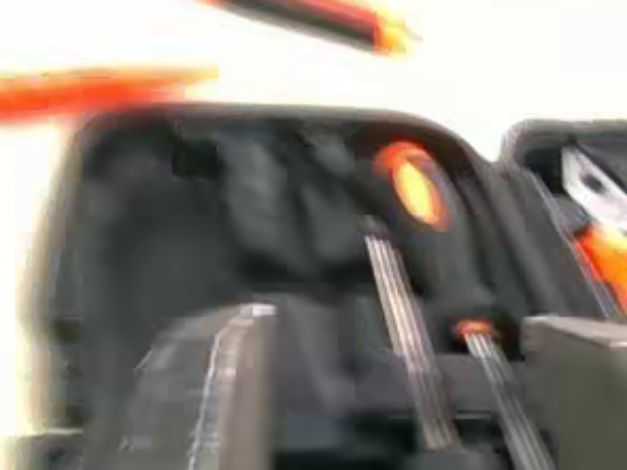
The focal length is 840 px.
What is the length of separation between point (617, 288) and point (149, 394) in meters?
0.196

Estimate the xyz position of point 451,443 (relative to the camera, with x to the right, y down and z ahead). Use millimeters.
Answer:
(32, 47, 187)

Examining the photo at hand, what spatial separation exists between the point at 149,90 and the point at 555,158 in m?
0.159

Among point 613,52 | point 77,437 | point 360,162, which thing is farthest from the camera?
point 613,52

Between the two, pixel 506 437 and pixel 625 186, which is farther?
pixel 625 186

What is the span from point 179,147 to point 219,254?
3.7 cm

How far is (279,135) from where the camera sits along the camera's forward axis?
27.7 cm

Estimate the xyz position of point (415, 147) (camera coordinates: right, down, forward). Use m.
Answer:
(0.034, -0.029, 0.280)

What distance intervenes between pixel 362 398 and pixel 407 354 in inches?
0.81

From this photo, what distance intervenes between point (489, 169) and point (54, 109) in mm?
161

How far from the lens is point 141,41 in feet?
1.249

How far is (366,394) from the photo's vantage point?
19.5cm

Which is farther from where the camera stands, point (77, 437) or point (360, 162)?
point (360, 162)

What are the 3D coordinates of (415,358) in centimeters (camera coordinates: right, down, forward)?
(2.5, 3.1, 20.7)

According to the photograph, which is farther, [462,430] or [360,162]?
[360,162]

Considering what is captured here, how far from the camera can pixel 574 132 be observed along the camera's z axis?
30.2cm

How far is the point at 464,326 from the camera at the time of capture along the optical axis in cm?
22.6

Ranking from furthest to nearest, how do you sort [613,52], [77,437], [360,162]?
[613,52], [360,162], [77,437]

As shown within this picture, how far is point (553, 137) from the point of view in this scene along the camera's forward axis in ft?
0.986

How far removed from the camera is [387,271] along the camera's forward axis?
0.242m

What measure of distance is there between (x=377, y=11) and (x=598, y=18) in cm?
14.1

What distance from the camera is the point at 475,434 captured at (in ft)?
0.635

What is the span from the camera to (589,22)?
1.593 feet
